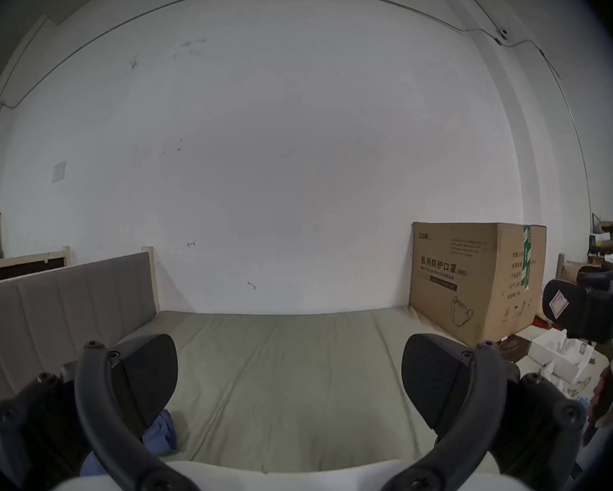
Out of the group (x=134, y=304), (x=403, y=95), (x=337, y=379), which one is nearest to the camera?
(x=337, y=379)

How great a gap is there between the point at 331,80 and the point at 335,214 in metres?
0.83

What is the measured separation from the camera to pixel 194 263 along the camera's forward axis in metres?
1.05

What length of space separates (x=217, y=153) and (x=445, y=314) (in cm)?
141.8

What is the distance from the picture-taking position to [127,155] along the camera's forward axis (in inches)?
36.81

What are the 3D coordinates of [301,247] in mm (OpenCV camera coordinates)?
(-24, 11, 1101)

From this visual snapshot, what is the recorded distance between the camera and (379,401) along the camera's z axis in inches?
18.20

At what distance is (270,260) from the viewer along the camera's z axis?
1089 mm

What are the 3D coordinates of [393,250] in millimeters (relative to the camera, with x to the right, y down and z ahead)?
(501, 31, 1160)

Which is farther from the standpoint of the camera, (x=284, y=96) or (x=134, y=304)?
(x=284, y=96)

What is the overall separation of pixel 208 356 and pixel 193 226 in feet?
2.24

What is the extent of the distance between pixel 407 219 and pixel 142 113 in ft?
5.93

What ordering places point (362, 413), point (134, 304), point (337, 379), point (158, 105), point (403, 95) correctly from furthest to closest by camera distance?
point (403, 95)
point (158, 105)
point (134, 304)
point (337, 379)
point (362, 413)

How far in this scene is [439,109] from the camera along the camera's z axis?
1095 millimetres

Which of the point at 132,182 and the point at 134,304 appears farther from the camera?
the point at 132,182

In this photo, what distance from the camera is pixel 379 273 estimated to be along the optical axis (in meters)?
1.16

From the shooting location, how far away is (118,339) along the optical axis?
0.61 meters

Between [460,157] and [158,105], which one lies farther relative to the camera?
[460,157]

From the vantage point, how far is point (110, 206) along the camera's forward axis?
95.2cm

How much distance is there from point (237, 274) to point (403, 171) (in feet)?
3.63

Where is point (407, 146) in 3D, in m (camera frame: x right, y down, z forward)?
(0.619, -0.588, 1.110)

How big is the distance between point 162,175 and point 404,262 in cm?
150.0

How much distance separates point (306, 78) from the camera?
3.337 ft
